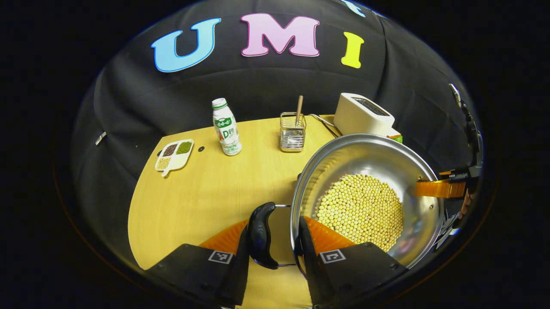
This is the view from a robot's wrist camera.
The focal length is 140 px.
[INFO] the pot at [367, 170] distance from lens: 21 centimetres
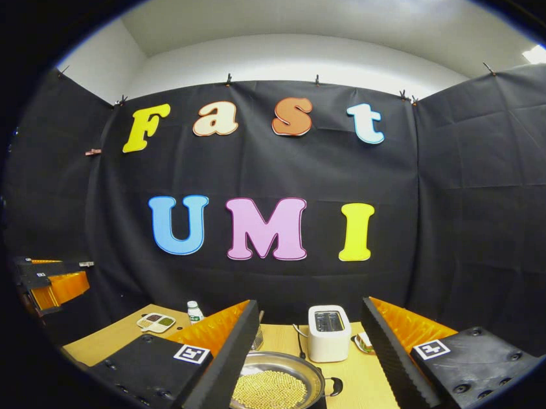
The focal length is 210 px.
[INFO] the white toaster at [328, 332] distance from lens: 47 centimetres
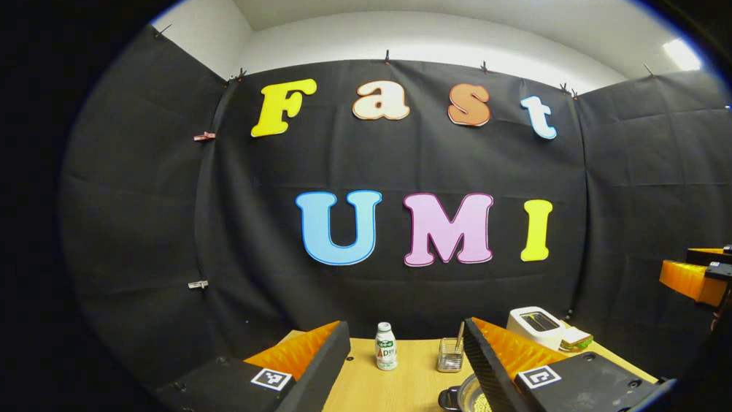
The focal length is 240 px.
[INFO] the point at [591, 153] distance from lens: 74 centimetres
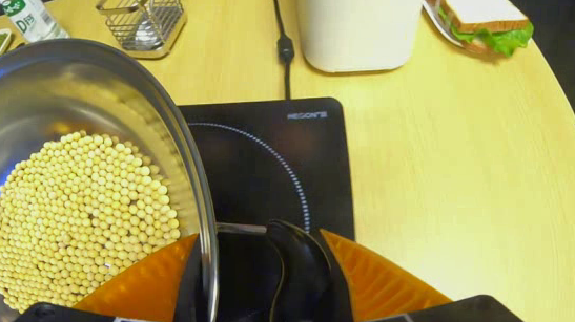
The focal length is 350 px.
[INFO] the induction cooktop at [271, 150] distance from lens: 28 centimetres
